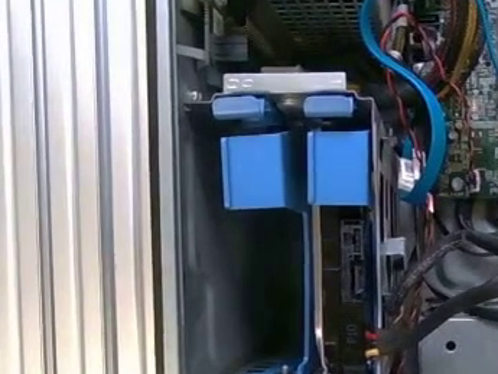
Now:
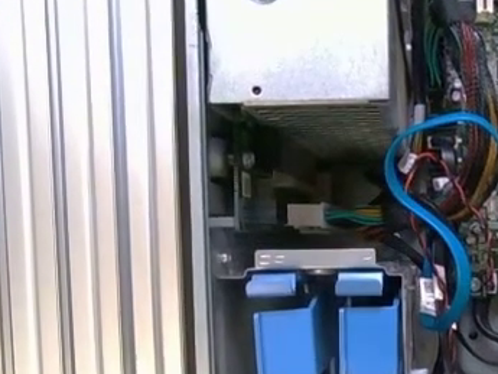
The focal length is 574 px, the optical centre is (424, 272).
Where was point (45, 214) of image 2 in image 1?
[26, 119]
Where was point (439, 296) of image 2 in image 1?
[418, 176]
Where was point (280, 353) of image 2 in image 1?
[247, 178]
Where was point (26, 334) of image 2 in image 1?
[4, 241]
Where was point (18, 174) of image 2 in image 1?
out of view
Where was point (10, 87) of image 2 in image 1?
out of view
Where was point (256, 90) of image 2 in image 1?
out of view
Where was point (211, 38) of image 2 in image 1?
out of view
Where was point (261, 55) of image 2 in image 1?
out of view
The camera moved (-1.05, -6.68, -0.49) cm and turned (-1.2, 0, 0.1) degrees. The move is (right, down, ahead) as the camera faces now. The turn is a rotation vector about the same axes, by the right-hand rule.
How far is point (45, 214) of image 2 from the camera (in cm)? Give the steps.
Same point in image 1: (26, 119)
Lens distortion: too large to triangulate
Depth by eye ≈ 36.2 cm
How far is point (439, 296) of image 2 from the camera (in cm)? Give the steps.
Same point in image 1: (418, 176)
Lens distortion: small
With the camera's turn undone = (418, 176) rotated by (1.2, 0, -0.1) degrees = (418, 164)
Disparity in y = 164 - 296 = -132 px
Pixels from centre = 164 - 272 = -108 px
Depth = (focal length × move down - pixels from centre × move ahead) / disparity = (574 × (-6.68) - (-108) × (-0.49)) / (-132) = (-3834.32 - 52.92) / (-132) = -3887.24 / (-132) = 29.4 cm
